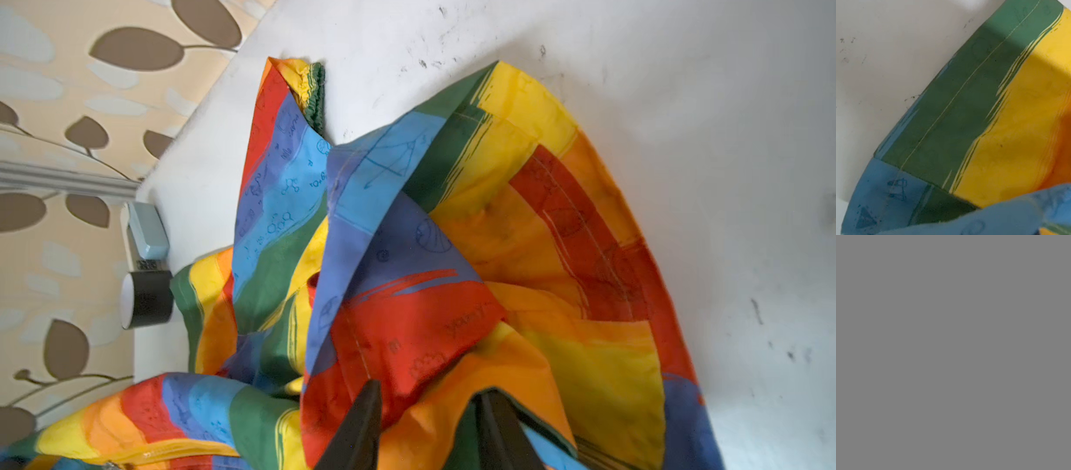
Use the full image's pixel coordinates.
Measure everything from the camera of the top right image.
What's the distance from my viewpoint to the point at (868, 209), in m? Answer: 0.23 m
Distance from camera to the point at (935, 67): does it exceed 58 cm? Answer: no
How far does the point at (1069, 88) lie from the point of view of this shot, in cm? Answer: 28 cm
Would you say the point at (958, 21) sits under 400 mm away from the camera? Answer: yes
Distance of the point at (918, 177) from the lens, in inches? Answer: 9 in
